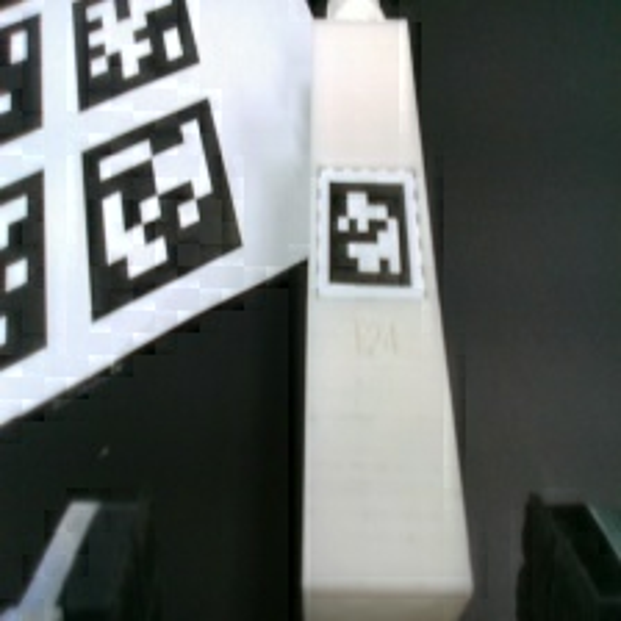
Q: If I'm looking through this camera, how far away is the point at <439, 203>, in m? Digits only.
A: 0.154
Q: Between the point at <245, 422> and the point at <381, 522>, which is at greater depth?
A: point at <245, 422>
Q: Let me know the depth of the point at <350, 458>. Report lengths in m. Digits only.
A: 0.089
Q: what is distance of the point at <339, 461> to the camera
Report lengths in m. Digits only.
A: 0.089
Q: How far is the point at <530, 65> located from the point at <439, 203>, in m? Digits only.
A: 0.064
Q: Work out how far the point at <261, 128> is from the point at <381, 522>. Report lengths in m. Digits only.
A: 0.110
